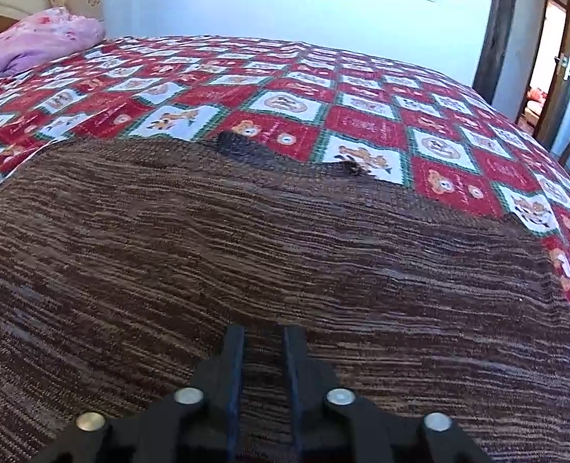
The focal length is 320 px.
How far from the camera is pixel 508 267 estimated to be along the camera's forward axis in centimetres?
15.7

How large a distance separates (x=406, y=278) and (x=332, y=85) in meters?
0.407

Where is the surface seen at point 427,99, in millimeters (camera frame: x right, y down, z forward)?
(254, -233, 493)

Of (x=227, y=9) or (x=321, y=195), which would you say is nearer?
(x=321, y=195)

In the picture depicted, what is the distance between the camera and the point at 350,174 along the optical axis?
0.229m

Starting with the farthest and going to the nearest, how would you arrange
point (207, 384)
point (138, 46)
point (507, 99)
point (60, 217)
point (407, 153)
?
point (507, 99) → point (138, 46) → point (407, 153) → point (60, 217) → point (207, 384)

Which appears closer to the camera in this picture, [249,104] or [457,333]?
[457,333]

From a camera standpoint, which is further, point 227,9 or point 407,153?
point 227,9

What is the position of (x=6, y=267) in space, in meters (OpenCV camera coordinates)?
(-0.144, 0.016, 0.119)

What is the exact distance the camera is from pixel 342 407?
0.213 ft

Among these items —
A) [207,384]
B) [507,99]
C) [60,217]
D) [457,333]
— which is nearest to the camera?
[207,384]

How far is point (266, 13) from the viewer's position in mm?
1623

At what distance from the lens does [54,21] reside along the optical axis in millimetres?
811

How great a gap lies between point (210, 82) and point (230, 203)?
0.299 meters

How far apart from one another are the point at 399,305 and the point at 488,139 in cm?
39.7

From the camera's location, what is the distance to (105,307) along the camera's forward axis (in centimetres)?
11.5

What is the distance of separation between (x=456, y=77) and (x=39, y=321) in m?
2.195

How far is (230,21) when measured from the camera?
1.676 m

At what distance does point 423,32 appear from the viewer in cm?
152.6

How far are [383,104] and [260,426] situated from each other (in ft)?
1.426

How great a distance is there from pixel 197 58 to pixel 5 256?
1.951 ft

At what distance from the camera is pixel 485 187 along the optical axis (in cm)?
26.3

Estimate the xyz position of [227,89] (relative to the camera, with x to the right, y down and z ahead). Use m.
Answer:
(-0.068, -0.179, 0.370)
